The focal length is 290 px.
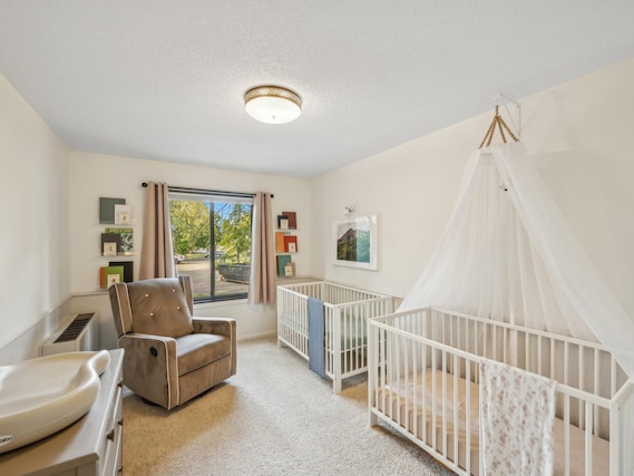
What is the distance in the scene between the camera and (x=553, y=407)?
1221 mm

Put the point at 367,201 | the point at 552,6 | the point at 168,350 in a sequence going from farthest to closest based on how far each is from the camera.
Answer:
the point at 367,201
the point at 168,350
the point at 552,6

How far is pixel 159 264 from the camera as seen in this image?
354cm

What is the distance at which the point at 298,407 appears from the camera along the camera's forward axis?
2.47m

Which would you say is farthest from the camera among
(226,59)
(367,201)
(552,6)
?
(367,201)

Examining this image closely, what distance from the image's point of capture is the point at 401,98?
201 centimetres

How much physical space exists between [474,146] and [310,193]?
2760 millimetres

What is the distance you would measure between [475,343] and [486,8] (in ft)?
6.81

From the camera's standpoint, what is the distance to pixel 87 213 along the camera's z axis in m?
3.36

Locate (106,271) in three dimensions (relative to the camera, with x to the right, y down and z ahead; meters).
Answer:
(-2.36, 0.37, 3.39)

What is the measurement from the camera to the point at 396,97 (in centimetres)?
200

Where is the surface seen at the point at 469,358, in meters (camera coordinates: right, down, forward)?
(0.85, 0.66, 1.58)

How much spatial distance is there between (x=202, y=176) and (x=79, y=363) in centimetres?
294

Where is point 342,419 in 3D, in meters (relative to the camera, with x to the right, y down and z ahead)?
(0.21, 1.43, 2.29)

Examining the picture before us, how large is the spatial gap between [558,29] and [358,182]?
7.90ft

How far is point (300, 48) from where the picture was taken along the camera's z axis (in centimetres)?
150

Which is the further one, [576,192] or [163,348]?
[163,348]

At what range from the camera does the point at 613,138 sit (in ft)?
5.26

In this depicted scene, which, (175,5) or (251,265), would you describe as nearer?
(175,5)

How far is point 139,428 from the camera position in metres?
2.25

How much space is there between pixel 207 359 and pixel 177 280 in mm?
1055

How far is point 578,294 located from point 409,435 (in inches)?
52.2

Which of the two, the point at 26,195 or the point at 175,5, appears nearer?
the point at 175,5
